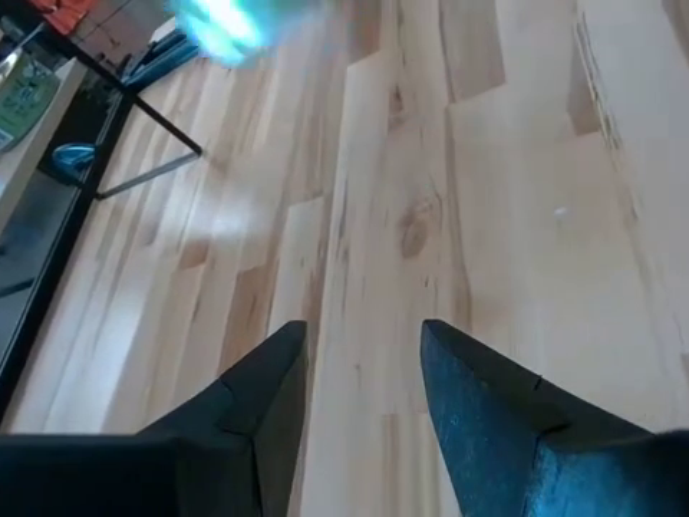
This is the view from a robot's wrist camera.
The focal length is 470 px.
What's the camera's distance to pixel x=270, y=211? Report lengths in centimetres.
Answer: Approximately 38.2 centimetres.
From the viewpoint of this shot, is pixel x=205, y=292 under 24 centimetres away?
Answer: No.
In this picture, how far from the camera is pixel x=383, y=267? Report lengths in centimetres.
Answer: Approximately 29.1 centimetres.
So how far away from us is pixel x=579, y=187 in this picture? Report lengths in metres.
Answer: Approximately 0.245 metres.
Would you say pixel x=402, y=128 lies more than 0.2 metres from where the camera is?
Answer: Yes.
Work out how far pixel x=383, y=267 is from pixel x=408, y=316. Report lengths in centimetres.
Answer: Approximately 3.9 centimetres.
